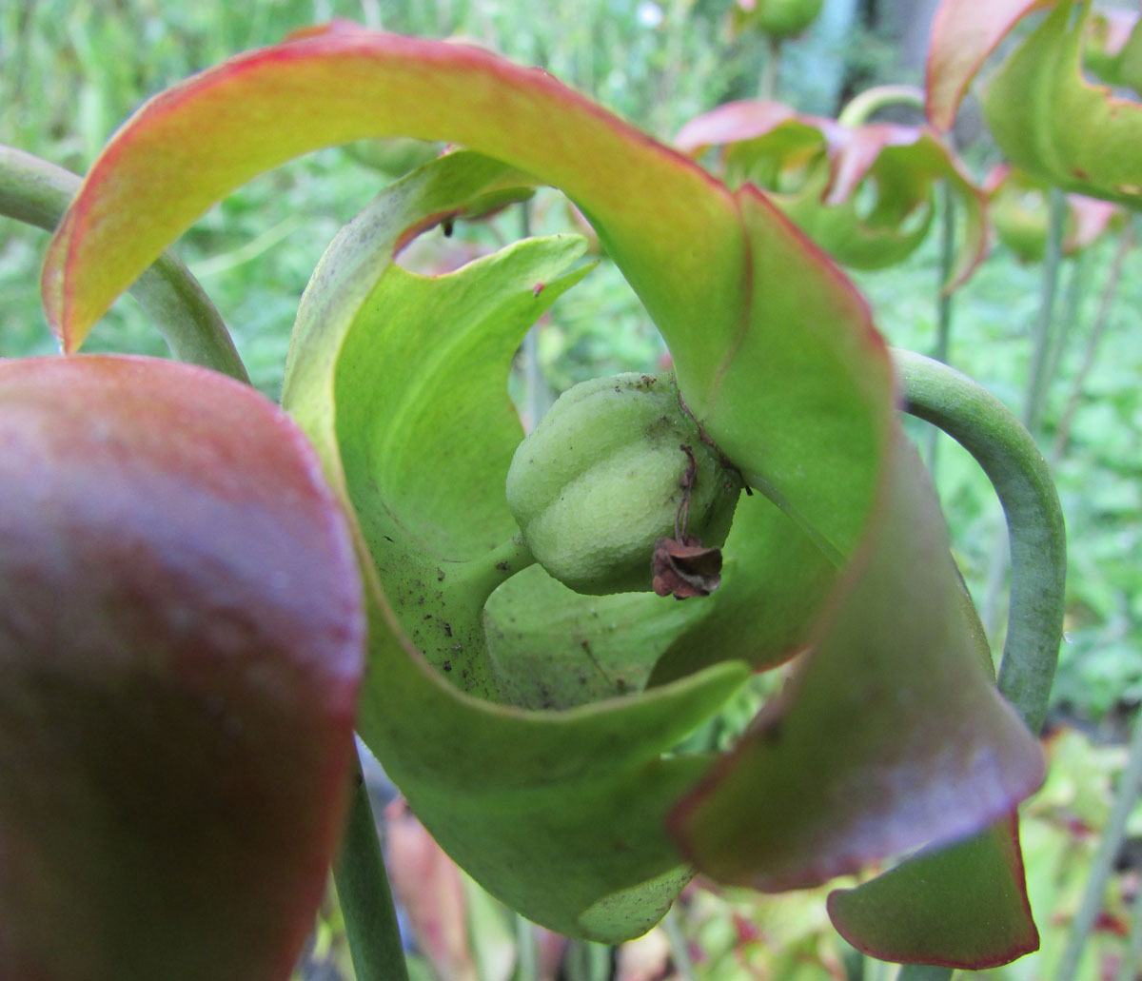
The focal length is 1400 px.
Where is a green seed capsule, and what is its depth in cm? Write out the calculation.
Position in the image: (617, 483)
Endpoints: (525, 540), (698, 433)
Size in pixels = sqrt((698 - 525)**2 + (540 - 433)**2) = 203 px
Actual size ~ 1.6 cm
Depth = focal length * actual size / size in pixels = 1400 * 1.6 / 203 = 11.0 cm
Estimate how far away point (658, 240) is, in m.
0.095
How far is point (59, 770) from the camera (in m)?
0.079
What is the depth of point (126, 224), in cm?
9.3
